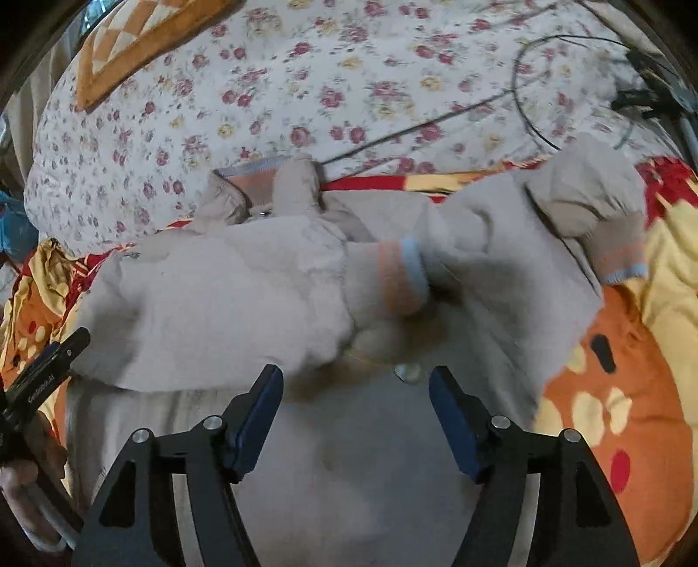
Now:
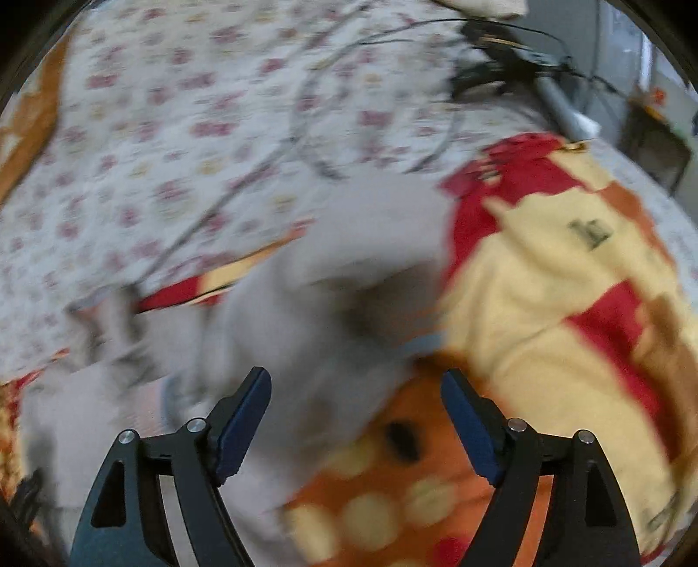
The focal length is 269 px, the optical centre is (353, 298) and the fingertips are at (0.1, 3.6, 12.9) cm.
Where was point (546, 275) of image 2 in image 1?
[689, 258]
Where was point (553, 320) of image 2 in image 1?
[693, 289]
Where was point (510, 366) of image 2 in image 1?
[668, 314]
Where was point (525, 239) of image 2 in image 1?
[679, 229]
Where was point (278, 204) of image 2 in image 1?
[491, 140]
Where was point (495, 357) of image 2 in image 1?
[661, 304]
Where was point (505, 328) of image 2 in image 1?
[668, 285]
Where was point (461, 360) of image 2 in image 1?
[640, 298]
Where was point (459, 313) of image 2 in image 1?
[644, 263]
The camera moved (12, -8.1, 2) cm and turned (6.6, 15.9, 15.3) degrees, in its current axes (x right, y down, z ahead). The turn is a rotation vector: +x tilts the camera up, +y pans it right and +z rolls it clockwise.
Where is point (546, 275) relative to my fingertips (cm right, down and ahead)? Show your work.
In image 1: (689, 258)
Lens distortion: too large to triangulate
Depth ~ 14.2 cm
Right of the camera ~ 12.6 cm
Down from the camera ~ -1.5 cm
Offset = (right, down, depth) - fingertips = (12.6, -1.5, 14.2) - (0.1, 3.6, 12.9) = (12.5, -5.1, 1.3) cm
Between the fingers? no
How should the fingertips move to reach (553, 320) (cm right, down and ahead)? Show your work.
In image 1: (693, 289)
Lens distortion: too large to triangulate
Depth ~ 13.5 cm
Right of the camera ~ 12.6 cm
Down from the camera ~ 1.4 cm
Offset = (right, down, depth) - fingertips = (12.6, 1.4, 13.5) - (0.1, 3.6, 12.9) = (12.5, -2.2, 0.6) cm
Between the fingers? no
